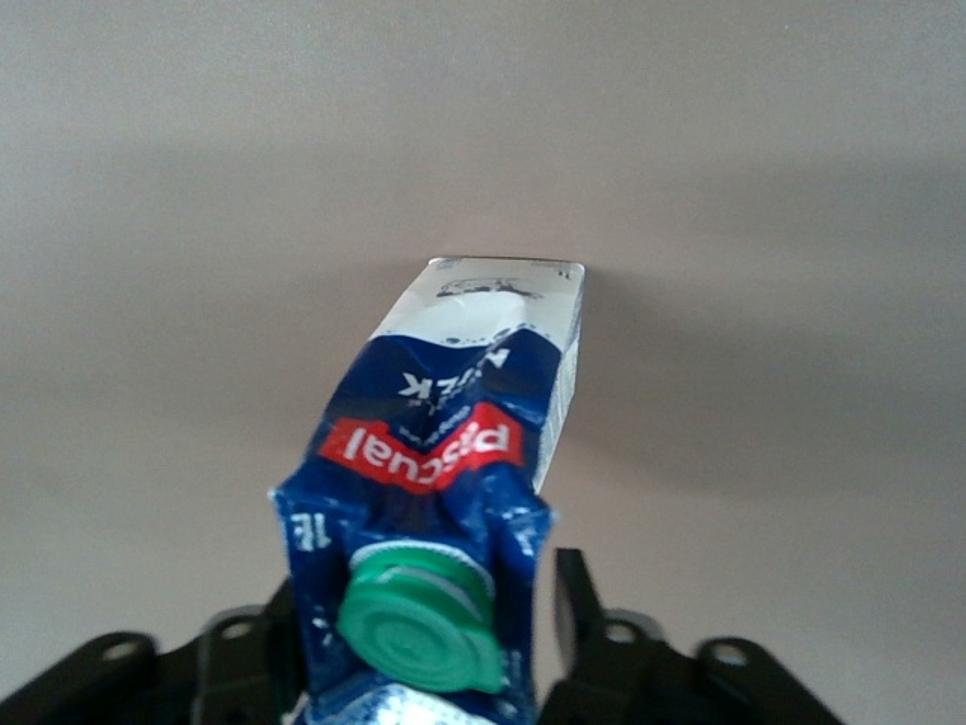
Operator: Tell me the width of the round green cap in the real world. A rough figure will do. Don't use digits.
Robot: Three centimetres
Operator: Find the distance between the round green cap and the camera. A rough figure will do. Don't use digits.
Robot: Eleven centimetres
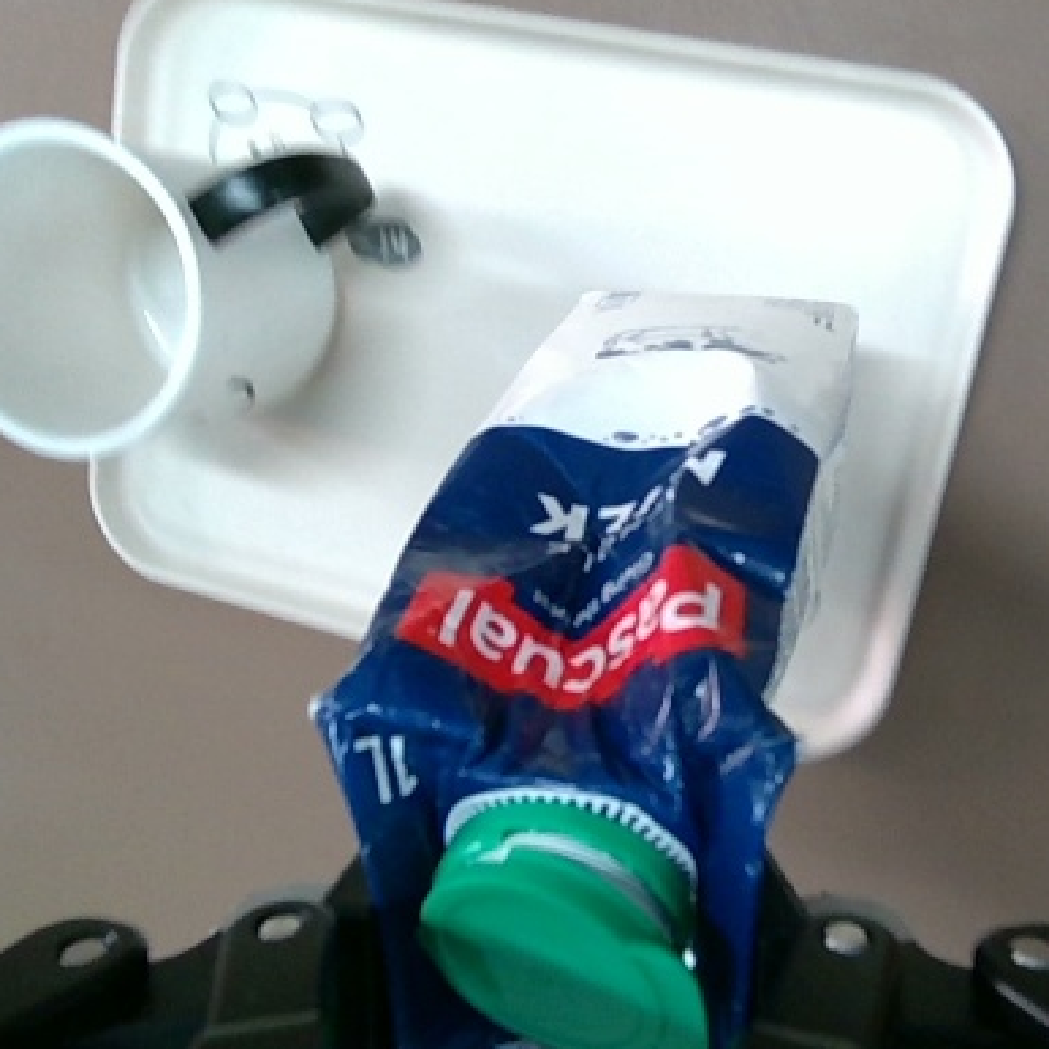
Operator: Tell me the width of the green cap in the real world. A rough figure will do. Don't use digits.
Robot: Three centimetres
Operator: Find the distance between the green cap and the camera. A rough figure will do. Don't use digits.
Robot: Eleven centimetres
